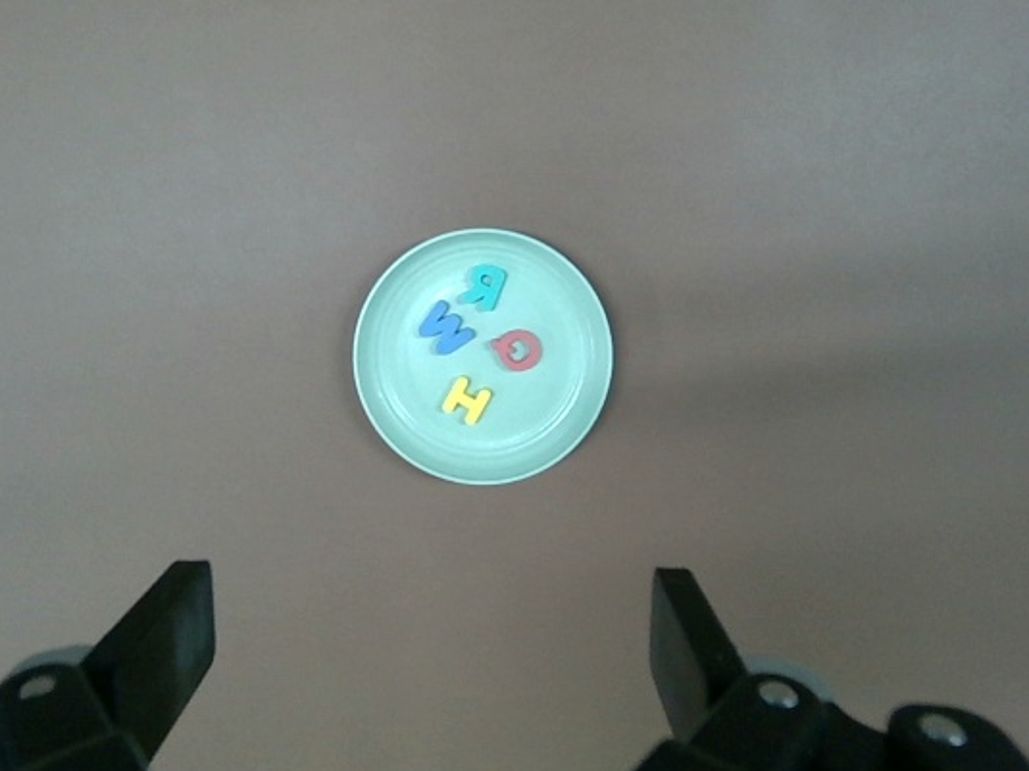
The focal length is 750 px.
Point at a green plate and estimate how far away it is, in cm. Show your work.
Location: (481, 358)
Opposite edges: (354, 356), (612, 356)
Apparent size = 612 - 354 = 258 px
Physical size ~ 20.0 cm
Depth = focal length * physical size / apparent size = 750 * 20.0 / 258 = 58.1 cm
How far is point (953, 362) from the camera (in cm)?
59.9
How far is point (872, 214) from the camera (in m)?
0.59
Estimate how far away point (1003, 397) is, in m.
0.60
